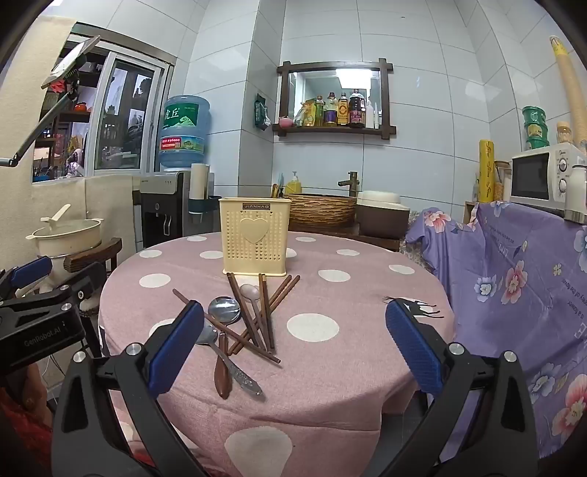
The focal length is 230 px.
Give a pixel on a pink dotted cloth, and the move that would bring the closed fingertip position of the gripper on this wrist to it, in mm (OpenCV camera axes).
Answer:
(348,370), offset (57, 107, 78)

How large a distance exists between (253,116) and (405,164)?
37.03 inches

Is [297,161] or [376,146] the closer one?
[376,146]

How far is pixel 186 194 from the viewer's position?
3.179ft

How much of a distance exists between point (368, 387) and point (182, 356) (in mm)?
186

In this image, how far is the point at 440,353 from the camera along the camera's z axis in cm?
6.2

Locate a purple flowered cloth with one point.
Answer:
(513, 279)

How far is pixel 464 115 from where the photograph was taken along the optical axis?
38.31 inches

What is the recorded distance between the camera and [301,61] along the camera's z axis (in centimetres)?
123.9

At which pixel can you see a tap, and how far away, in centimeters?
(353, 183), 123.4 centimeters

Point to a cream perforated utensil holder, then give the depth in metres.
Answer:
[255, 240], 0.442 metres

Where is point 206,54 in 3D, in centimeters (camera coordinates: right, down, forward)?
(-57.7, -120.1, 103.0)

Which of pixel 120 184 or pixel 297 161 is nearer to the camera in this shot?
pixel 120 184

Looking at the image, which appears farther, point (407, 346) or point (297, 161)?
point (297, 161)

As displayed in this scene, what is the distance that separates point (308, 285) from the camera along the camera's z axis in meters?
0.428

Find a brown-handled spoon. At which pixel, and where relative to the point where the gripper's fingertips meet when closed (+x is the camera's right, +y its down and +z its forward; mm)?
[222,374], offset (-71, 97, 53)

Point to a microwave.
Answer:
(543,179)

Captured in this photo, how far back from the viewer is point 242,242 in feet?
1.451

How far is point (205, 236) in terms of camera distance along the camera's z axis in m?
0.775

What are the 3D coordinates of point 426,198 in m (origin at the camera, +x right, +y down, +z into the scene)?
(0.802, -0.234, 1.193)

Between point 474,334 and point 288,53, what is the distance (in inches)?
77.03

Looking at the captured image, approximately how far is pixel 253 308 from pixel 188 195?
2.785 ft

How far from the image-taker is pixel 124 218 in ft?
3.099
